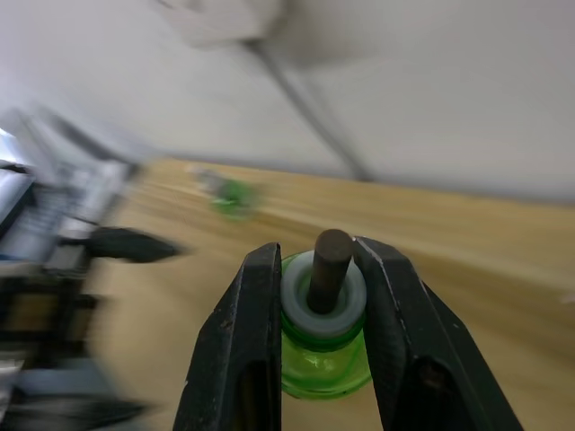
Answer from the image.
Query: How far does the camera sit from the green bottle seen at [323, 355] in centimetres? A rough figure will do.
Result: 9 centimetres
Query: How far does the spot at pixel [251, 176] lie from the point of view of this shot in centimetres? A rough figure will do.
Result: 42 centimetres
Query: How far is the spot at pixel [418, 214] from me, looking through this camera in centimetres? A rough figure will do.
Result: 27 centimetres
